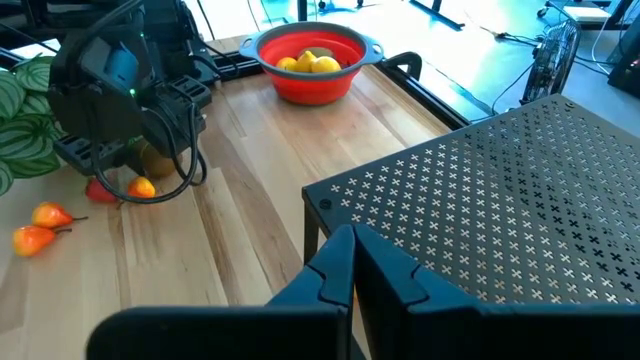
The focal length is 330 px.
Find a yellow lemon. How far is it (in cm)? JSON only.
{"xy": [325, 64], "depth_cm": 53.2}
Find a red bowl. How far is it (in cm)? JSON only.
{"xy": [310, 89], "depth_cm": 52.4}
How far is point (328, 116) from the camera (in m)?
0.556
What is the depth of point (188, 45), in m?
0.566
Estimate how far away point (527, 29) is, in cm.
306.9
